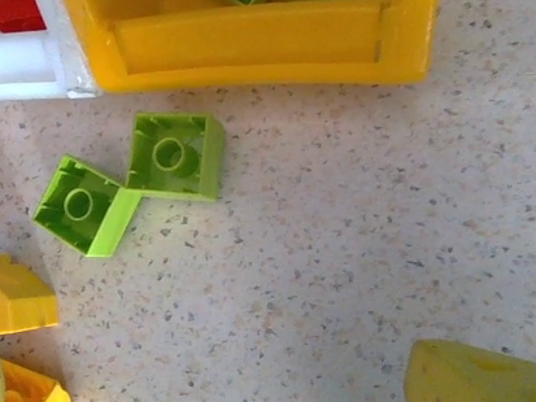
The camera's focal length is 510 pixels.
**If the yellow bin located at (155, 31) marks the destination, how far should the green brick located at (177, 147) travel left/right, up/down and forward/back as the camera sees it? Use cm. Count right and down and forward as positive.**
-0.7, -3.9, -2.1

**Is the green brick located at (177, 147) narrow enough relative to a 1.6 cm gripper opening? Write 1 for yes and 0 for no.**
0

